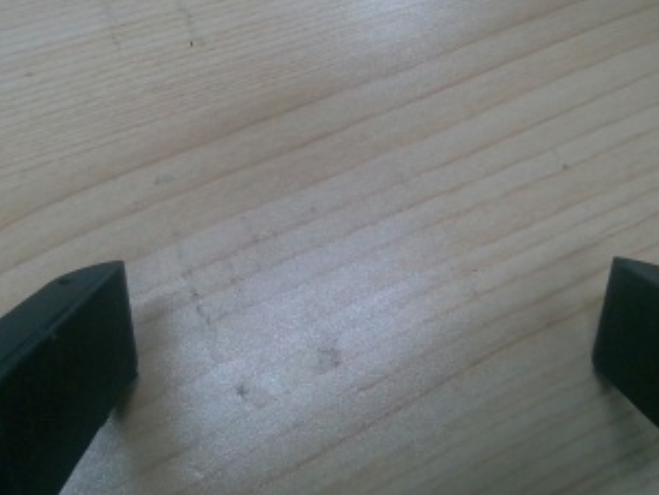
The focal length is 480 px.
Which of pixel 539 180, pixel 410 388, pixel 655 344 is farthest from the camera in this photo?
pixel 539 180

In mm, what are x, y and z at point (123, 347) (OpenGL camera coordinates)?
(-36, -17, -80)

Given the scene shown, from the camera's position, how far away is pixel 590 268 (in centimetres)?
10.8

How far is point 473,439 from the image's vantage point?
0.304ft

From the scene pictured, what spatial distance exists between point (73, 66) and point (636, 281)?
13.9 centimetres

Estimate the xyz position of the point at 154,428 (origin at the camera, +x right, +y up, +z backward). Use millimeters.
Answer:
(-34, -35, -91)

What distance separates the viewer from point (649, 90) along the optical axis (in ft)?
0.422

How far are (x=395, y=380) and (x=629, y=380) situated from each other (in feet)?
0.133

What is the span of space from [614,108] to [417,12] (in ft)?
0.195

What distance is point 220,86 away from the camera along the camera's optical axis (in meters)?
0.124

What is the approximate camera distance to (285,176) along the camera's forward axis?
114 mm

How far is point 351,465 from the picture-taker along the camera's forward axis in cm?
9.0

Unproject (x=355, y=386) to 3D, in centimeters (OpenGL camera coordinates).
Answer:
(0.5, -2.8, -9.6)

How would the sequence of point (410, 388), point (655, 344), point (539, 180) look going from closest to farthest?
1. point (655, 344)
2. point (410, 388)
3. point (539, 180)

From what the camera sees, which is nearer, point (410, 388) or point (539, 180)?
point (410, 388)

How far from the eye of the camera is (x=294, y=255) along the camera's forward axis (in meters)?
0.106

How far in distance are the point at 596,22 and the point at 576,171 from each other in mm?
53

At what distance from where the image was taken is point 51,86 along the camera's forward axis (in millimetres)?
122

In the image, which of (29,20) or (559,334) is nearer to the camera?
(559,334)

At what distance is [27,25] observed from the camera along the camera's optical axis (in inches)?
5.13

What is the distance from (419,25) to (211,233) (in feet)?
0.276

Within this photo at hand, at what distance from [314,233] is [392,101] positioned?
0.140 ft

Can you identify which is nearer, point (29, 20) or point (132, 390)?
point (132, 390)
